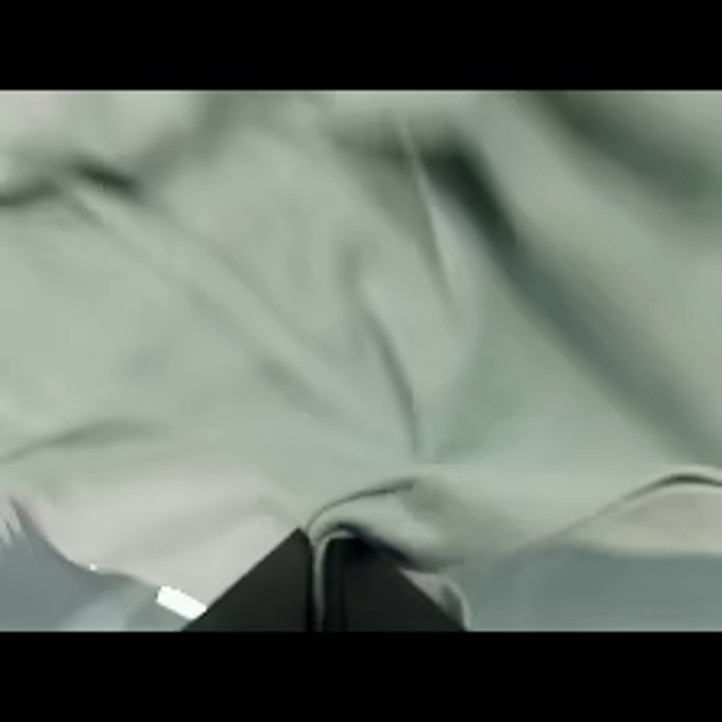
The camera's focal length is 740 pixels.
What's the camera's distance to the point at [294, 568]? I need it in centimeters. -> around 16cm
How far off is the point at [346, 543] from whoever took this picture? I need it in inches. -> around 7in
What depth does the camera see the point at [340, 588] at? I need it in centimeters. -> around 16cm
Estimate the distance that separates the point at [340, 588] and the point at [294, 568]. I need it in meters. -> around 0.01m
